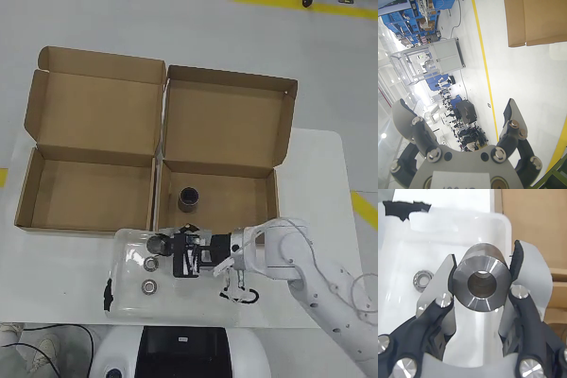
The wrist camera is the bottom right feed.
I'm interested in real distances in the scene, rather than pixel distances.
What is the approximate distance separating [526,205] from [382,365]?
36.2 cm

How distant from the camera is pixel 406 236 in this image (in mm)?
309

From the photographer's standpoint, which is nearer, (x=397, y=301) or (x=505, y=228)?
(x=505, y=228)

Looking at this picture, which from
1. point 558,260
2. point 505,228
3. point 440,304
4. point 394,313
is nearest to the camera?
point 440,304

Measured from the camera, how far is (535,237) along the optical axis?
32.5 centimetres

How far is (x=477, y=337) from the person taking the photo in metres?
0.29

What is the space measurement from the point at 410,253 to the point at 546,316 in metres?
0.26

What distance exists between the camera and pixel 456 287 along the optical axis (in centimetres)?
11.2

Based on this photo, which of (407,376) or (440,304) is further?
(440,304)

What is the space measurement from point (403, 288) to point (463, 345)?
13.7 cm

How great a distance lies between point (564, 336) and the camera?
23.1 centimetres

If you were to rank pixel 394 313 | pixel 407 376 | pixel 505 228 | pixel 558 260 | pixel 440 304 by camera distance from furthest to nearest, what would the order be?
pixel 558 260, pixel 394 313, pixel 505 228, pixel 440 304, pixel 407 376

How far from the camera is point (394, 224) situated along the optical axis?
0.878ft

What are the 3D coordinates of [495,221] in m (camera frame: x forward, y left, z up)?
(0.231, -0.031, 0.088)

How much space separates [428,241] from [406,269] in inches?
2.55

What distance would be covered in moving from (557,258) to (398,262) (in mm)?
297

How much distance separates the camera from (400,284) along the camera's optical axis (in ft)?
0.97

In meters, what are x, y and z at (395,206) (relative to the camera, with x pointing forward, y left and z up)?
(0.221, 0.107, 0.105)

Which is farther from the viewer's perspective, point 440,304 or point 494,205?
point 494,205

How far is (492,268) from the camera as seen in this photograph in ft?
0.35

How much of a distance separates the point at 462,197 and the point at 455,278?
0.29 metres

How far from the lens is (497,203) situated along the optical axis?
0.29 metres

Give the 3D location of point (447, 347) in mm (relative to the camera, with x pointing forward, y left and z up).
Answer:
(283, 40, -99)
